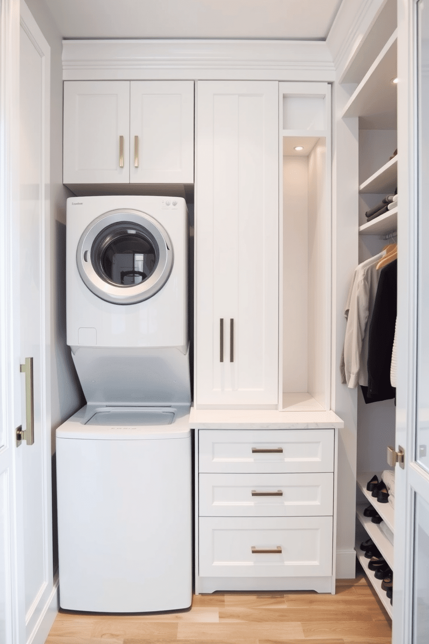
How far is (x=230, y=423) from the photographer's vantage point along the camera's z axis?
195cm

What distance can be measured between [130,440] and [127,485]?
19cm

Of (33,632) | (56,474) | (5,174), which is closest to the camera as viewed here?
(5,174)

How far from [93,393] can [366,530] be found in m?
1.61

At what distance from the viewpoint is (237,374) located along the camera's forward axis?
7.07 feet

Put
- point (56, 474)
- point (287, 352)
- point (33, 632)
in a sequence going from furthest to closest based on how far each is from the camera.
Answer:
point (287, 352) > point (56, 474) > point (33, 632)

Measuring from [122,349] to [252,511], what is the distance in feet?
3.14

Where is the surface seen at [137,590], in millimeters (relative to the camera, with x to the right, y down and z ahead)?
(-335, 1163, 1878)

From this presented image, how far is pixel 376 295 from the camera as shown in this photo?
183 centimetres

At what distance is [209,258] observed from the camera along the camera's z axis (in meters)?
2.13

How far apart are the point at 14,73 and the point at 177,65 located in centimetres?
98

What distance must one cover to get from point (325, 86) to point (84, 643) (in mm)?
2696

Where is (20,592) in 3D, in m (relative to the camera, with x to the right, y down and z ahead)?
(-0.65, 0.91, 1.46)

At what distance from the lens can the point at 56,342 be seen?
6.56ft

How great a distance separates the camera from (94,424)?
1989 millimetres

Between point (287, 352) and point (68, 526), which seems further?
point (287, 352)

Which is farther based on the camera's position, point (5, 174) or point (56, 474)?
point (56, 474)

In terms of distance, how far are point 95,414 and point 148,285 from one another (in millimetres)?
738

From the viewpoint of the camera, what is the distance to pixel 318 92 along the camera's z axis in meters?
2.13

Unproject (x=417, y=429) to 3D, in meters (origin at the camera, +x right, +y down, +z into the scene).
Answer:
(0.56, 0.30, 1.20)

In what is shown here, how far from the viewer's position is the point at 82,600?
188 cm

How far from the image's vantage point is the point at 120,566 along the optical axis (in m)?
1.87

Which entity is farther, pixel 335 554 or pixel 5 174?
pixel 335 554
